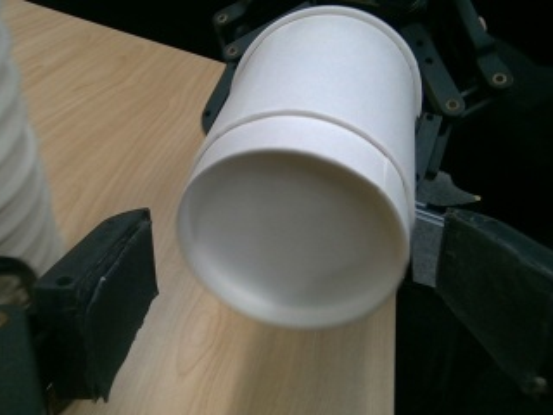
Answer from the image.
the spot at pixel column 82, row 111 distance from viewpoint (centimeters): 36.7
the spot at pixel column 223, row 293 range from camera (centimeters): 11.5
farther one between the spot at pixel column 211, row 248 and the spot at pixel column 213, row 363: spot at pixel column 213, row 363
